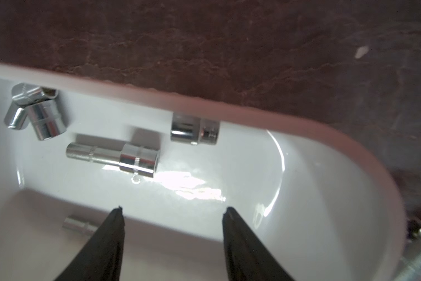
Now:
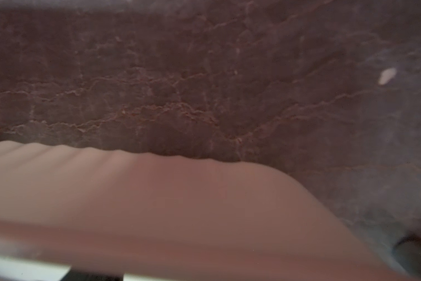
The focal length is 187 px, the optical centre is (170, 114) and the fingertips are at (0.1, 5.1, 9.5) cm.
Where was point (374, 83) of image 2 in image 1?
[351, 57]
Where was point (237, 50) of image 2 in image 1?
[250, 21]
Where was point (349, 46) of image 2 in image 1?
[335, 26]
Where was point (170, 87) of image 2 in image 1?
[197, 46]
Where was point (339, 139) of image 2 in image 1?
[321, 99]
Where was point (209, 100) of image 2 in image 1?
[225, 59]
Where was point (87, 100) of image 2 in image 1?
[132, 51]
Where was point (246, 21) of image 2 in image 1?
[259, 0]
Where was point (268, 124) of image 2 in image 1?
[268, 82]
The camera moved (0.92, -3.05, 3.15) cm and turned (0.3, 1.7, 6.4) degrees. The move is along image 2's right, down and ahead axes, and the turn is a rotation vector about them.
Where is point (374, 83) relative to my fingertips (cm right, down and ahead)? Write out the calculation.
In image 1: (351, 57)
Lens distortion: small
Corrected for the turn = (351, 57) rotated by (-0.3, -1.7, -6.4) degrees = (333, 41)
Parallax in y = 41 - 83 = -42 px
Pixels from centre = 41 - 114 = -73 px
Depth = (focal length * move down - pixels from centre * move ahead) / parallax = (187 * (-3.05) - (-73) * 3.15) / (-42) = (-570.35 - (-229.95)) / (-42) = -340.4 / (-42) = 8.1 cm
Right of the camera ≈ 8.9 cm
Down from the camera ≈ -1.2 cm
Offset = (right, down, depth) - fingertips = (8.9, -1.2, 8.1) - (0.1, 5.1, 9.5) = (8.8, -6.3, -1.4) cm
Between the fingers? no
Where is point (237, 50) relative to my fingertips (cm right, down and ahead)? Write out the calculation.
In image 1: (250, 21)
Lens distortion: small, but non-square pixels can throw off triangulation
Estimated depth ≈ 8.7 cm
Right of the camera ≈ 3.1 cm
Down from the camera ≈ -2.8 cm
Offset = (right, down, depth) - fingertips = (3.1, -2.8, 8.7) - (0.1, 5.1, 9.5) = (3.0, -7.9, -0.8) cm
Between the fingers? no
